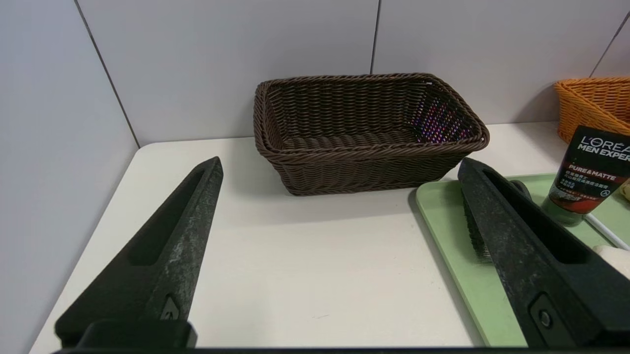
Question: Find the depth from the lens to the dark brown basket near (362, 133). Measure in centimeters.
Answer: 55.6 cm.

